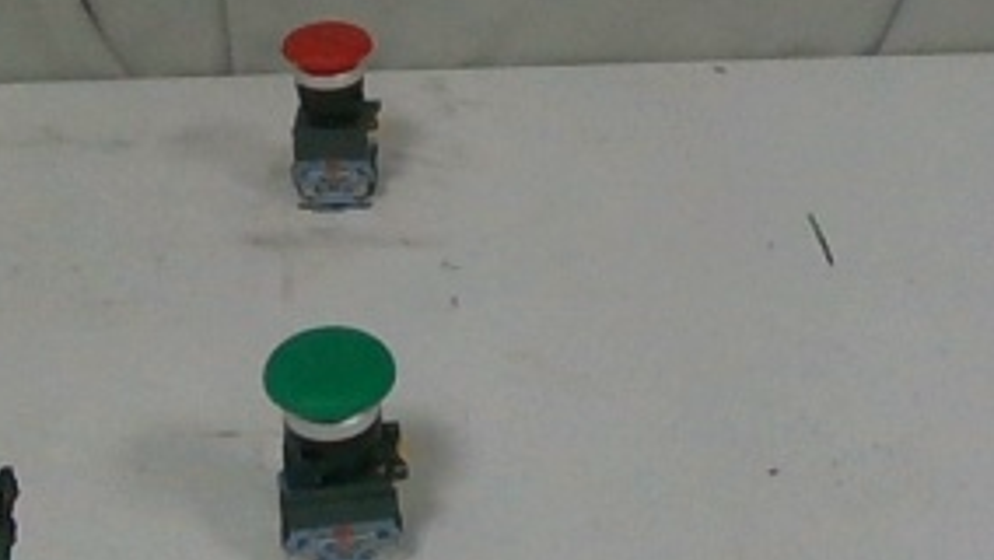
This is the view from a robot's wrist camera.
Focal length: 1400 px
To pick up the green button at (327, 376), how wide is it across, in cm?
~3.7 centimetres
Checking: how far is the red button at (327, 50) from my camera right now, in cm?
~57.6 centimetres
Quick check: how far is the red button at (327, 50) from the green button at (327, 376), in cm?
~21.2 centimetres
